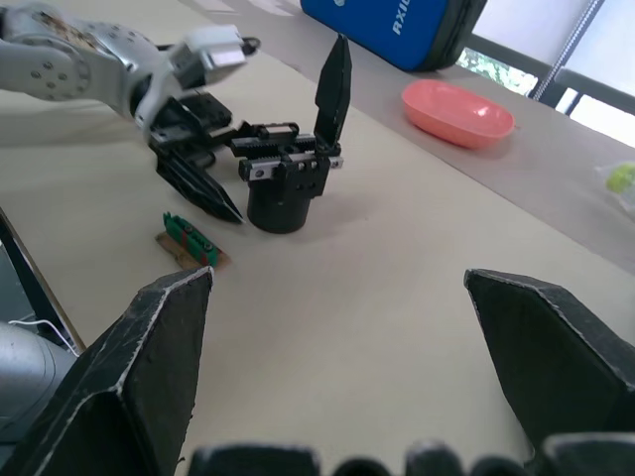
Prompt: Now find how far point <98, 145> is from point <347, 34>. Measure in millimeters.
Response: About 568 mm, straight-line.

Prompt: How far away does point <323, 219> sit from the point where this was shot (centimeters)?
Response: Maybe 31.8 cm.

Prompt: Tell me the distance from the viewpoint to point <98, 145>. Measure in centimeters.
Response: Around 32.3 cm.

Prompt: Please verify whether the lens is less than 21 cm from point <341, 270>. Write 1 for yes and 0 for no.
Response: 0

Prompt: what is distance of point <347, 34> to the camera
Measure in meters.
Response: About 0.736 m.

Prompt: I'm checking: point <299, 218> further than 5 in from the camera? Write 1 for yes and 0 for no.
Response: 1

